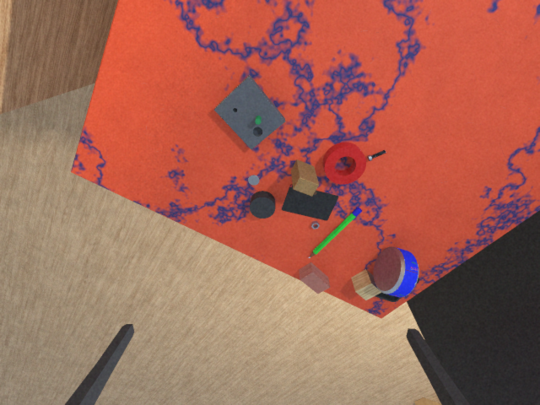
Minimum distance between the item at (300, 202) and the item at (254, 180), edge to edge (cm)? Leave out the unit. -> 5.0
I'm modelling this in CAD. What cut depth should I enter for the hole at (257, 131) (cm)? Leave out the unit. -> 0.9
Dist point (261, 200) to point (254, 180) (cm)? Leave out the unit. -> 3.5
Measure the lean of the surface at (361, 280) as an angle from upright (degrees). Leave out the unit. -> 0
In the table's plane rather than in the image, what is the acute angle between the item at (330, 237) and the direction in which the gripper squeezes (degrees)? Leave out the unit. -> 57
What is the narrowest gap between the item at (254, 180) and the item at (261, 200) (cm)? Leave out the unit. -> 1.4
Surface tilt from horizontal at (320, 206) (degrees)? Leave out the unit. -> 0
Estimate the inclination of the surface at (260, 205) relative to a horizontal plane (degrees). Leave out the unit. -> 0
